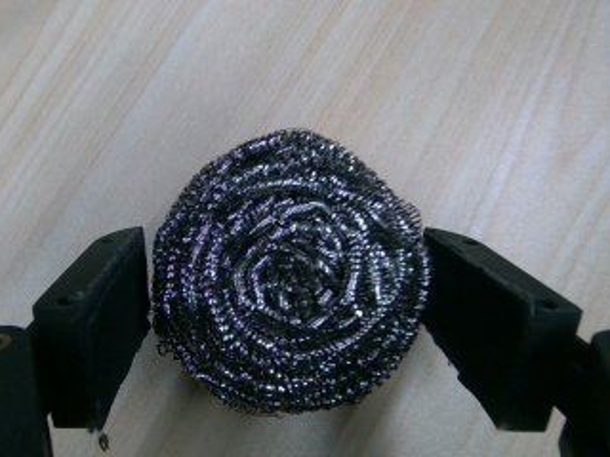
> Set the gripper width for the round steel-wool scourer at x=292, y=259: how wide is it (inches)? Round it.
2
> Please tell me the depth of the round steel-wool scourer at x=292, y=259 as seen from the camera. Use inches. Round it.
3
